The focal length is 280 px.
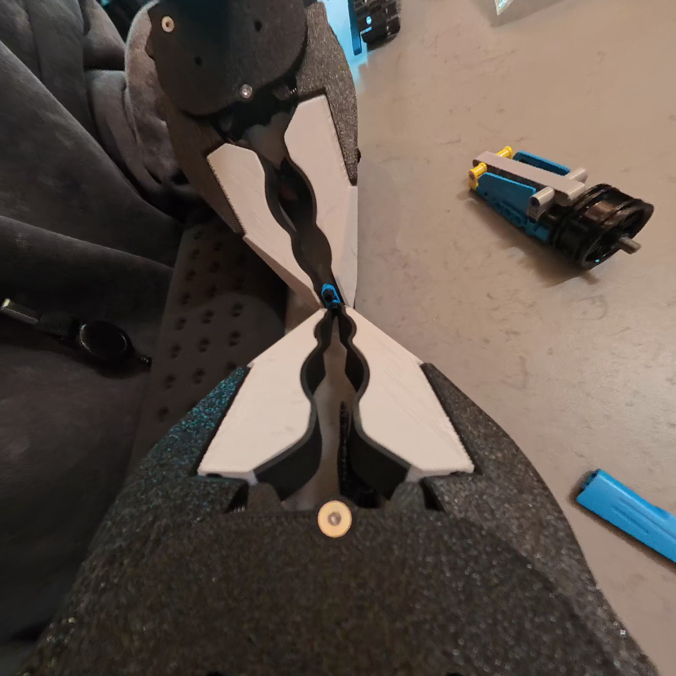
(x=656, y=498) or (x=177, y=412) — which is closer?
(x=656, y=498)

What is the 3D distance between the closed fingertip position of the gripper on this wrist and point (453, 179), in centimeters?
12.7

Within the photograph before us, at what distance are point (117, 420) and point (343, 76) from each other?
8.99 inches

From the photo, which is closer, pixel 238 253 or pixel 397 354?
pixel 397 354

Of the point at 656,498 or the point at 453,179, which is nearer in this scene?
the point at 656,498

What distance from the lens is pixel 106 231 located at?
0.209 m

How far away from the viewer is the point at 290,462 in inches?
2.69

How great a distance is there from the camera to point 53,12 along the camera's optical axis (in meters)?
0.204

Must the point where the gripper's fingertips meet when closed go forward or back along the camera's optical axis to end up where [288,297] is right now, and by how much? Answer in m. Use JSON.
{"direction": "forward", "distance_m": 0.052}

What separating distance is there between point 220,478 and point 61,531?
0.166 metres

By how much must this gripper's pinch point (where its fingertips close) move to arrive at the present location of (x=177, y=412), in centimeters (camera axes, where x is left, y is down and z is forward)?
(9.6, 6.0, 2.0)

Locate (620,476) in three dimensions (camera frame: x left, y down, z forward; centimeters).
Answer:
(-10.7, 5.2, 10.7)

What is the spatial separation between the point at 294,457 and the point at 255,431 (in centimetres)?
1.2

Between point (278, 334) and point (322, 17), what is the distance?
153 millimetres

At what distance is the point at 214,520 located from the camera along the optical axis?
2.02 inches

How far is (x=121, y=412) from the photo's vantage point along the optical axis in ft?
0.607

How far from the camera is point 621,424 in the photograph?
0.371ft

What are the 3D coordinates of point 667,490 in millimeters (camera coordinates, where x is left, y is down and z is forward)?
(-118, 54, 101)

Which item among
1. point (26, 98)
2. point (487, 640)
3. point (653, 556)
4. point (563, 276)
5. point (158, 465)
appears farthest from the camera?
point (26, 98)

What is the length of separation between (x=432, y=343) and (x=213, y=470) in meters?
0.123

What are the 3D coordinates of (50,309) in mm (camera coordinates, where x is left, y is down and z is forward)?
(170, -17, 168)

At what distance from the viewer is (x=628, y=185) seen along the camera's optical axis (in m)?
0.147

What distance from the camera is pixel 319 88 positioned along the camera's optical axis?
128 millimetres

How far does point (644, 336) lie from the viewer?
0.397ft

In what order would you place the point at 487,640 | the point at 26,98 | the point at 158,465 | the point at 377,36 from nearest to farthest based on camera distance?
1. the point at 487,640
2. the point at 158,465
3. the point at 26,98
4. the point at 377,36

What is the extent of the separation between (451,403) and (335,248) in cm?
9.6

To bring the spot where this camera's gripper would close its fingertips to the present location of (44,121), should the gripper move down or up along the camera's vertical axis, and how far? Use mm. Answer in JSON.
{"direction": "up", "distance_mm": 119}
